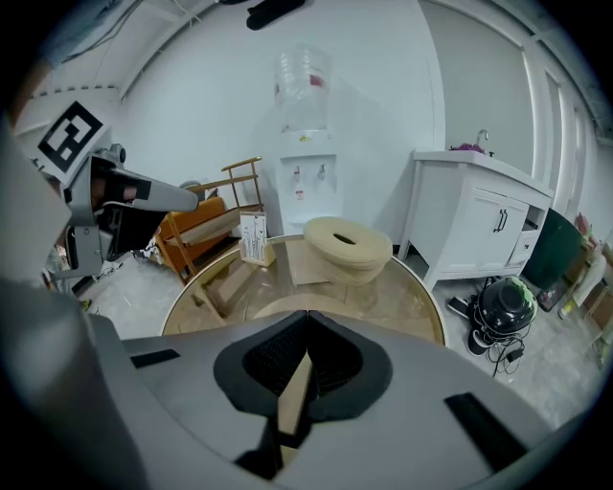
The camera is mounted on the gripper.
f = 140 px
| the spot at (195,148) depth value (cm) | 105.6 |
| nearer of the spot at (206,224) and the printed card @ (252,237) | printed card @ (252,237) |
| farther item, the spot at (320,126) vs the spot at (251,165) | spot at (251,165) |
